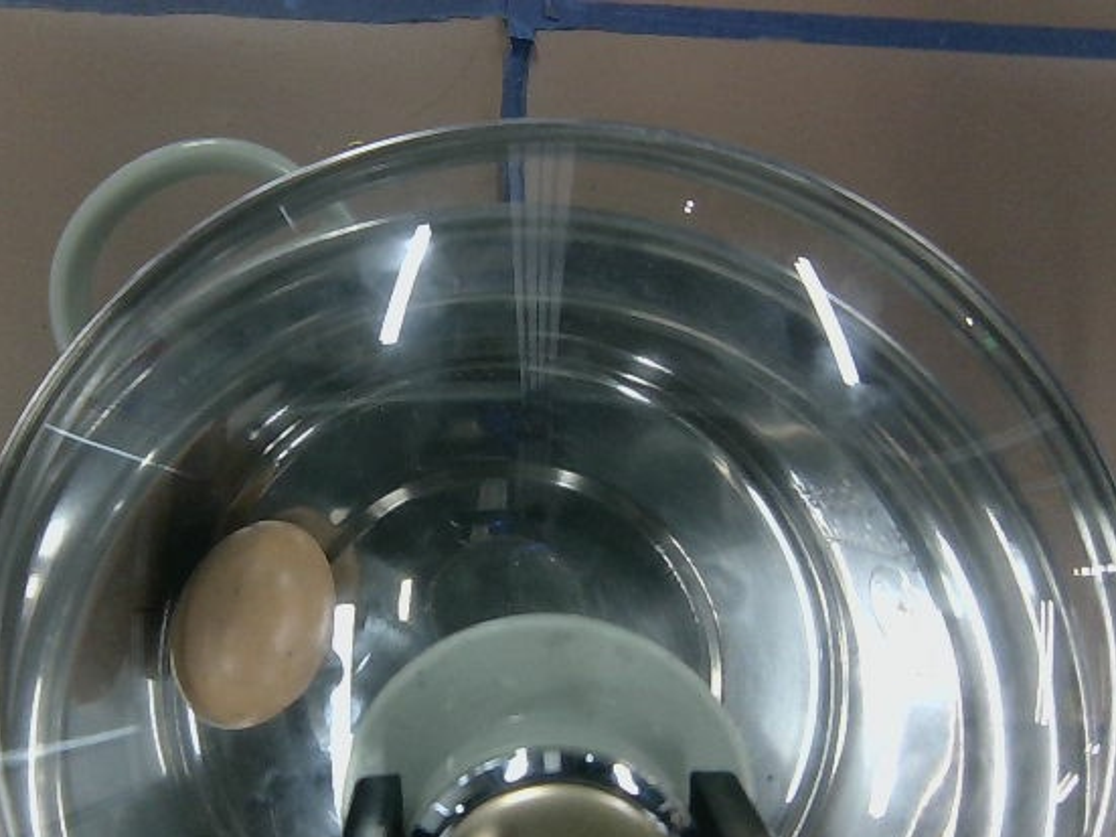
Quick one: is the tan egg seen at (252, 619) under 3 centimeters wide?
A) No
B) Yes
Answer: A
